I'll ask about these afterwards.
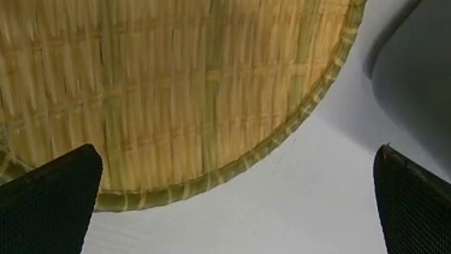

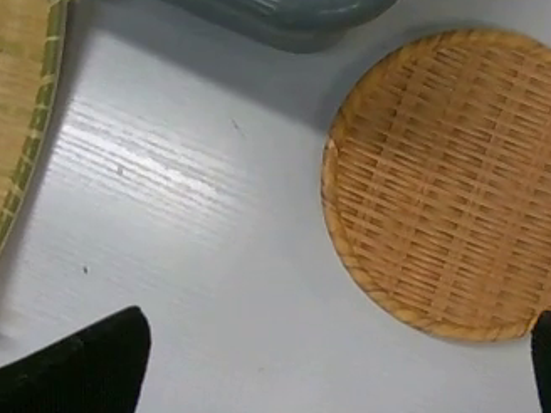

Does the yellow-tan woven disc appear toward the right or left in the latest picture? right
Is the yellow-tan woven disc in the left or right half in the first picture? left
